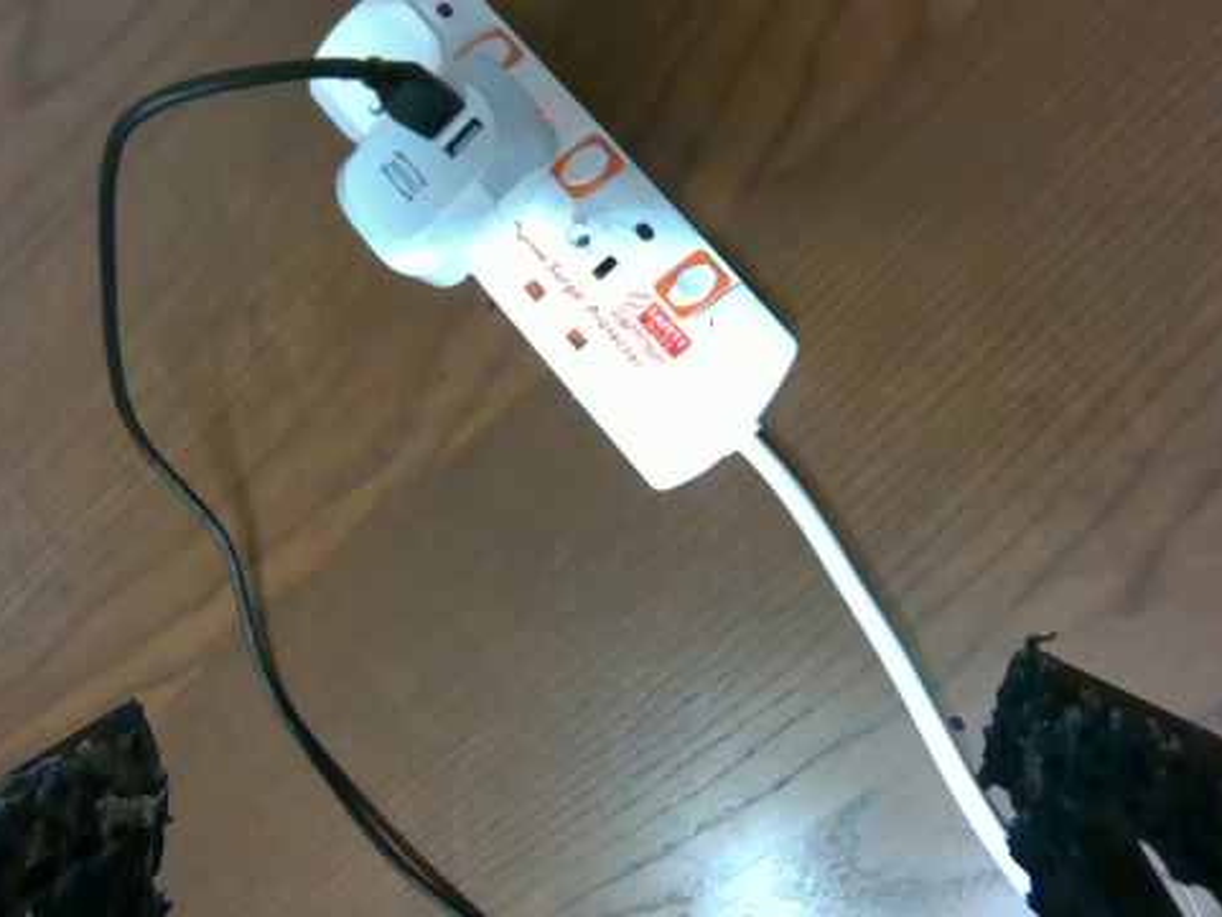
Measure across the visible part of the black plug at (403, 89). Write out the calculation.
Real span ~ 2.6 cm
Edges: (372, 69), (450, 121)
Span in the image = sqrt((450 - 372)**2 + (121 - 69)**2) = 94 px
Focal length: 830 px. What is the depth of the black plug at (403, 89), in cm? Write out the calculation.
Distance from the camera = focal length * real span / span in the image = 830 * 2.6 / 94 = 23.0 cm
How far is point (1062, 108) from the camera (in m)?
0.258
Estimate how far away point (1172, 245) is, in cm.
25.0
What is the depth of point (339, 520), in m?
0.327
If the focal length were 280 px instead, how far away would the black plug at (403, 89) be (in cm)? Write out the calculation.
Distance from the camera = focal length * real span / span in the image = 280 * 2.6 / 94 = 7.7 cm
